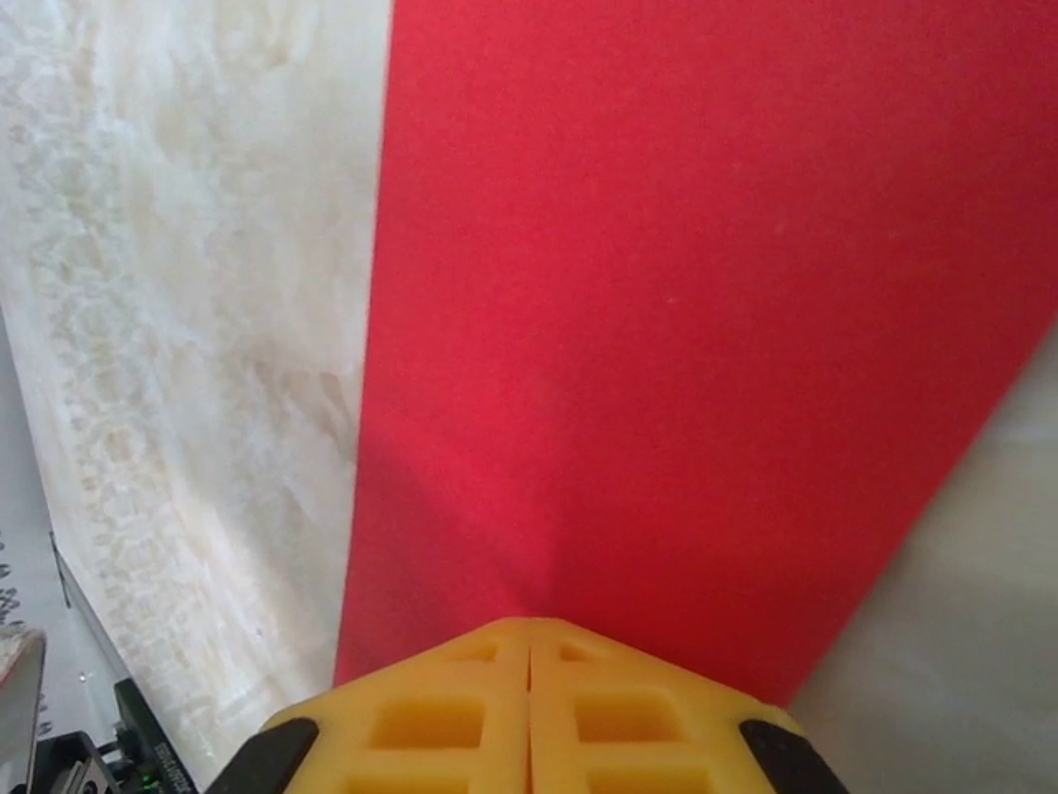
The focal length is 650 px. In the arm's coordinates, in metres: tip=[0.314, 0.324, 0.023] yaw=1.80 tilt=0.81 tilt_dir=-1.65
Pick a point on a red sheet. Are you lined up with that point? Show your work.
Red sheet: at (718, 257)
Spot straight below the gripper: (583, 619)
Offset right in the image ~ 0.020 m
Offset up in the image ~ 0.055 m
Image right, in the arm's axes = (cos(yaw), sin(yaw)) = (cos(1.80), sin(1.80)) = (-0.227, 0.974)
Image up, in the arm's axes = (-sin(yaw), cos(yaw)) = (-0.974, -0.227)
Move = offset right * image right + offset up * image up = 0.020 * (-0.227, 0.974) + 0.055 * (-0.974, -0.227) = (-0.058, 0.007) m
Goal = tip + move = (0.314, 0.324) + (-0.058, 0.007) = (0.256, 0.331) m
Length of the move = sqrt((-0.058)**2 + 0.007**2) = 0.058 m
Lined up (within 0.02 m)? 0.058 >= 0.02, so no
